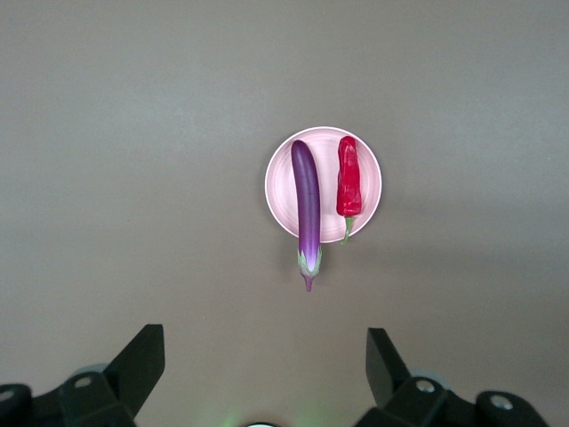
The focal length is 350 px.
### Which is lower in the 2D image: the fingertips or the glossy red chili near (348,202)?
the fingertips

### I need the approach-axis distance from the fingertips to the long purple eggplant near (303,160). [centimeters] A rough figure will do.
approximately 41 cm

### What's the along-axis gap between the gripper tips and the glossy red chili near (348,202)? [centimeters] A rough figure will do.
approximately 41 cm

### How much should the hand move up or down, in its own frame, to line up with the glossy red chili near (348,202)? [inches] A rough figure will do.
up: 2 in

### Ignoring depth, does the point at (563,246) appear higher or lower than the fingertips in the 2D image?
higher

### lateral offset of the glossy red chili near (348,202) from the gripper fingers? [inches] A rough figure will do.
right: 4 in

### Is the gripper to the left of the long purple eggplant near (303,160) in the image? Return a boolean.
true

